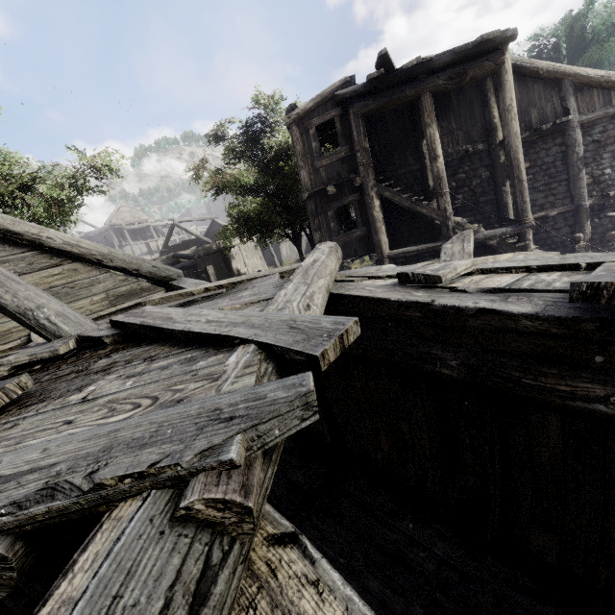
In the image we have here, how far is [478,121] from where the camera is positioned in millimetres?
11430

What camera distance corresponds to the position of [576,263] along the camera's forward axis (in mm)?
2971

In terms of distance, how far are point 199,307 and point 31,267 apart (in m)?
4.73

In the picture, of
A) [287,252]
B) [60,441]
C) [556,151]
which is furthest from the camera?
[287,252]

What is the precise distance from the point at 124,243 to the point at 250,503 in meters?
45.5

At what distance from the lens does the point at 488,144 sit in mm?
11570

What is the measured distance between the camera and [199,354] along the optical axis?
1.87 metres

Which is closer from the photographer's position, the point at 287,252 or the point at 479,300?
the point at 479,300

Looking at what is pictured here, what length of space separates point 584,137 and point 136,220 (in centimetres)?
4829

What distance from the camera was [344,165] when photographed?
11000 mm

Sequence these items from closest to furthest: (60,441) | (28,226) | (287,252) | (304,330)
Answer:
(60,441) < (304,330) < (28,226) < (287,252)

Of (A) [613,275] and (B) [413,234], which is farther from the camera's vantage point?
(B) [413,234]

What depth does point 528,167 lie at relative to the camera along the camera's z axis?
11516mm

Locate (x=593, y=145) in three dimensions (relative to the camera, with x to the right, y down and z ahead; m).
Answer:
(10.16, -5.76, 10.93)

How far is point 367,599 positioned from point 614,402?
3096 mm

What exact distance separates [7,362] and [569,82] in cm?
1623

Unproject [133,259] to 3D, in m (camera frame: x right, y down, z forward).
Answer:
(-3.73, -1.02, 6.57)

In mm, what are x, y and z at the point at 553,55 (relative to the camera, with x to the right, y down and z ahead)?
(21767, -22277, 27156)

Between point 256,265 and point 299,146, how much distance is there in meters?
20.9

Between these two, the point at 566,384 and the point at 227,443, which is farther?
the point at 566,384

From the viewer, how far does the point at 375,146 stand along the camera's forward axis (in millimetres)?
12344

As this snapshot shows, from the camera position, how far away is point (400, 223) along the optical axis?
512 inches

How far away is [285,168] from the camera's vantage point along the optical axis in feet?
52.3
